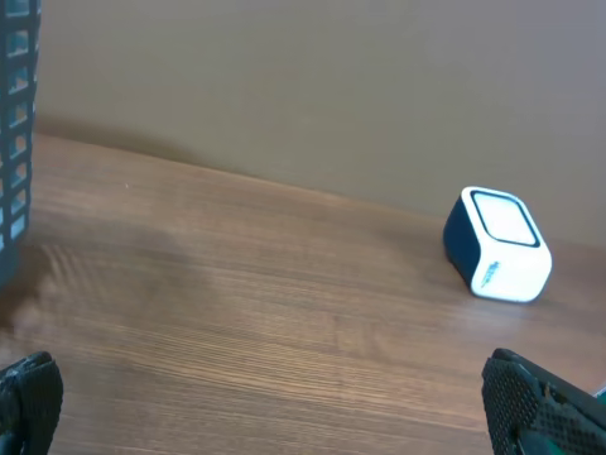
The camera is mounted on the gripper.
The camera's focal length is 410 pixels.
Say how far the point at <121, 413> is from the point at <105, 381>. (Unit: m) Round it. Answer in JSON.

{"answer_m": 0.03}

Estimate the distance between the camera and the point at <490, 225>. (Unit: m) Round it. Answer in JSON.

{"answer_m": 0.48}

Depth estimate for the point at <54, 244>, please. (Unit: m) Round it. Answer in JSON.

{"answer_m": 0.37}

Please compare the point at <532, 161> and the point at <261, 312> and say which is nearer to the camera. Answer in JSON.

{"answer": "point at <261, 312>"}

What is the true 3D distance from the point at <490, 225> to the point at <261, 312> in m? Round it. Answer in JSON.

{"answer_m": 0.29}

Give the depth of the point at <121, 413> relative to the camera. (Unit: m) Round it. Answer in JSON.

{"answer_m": 0.25}

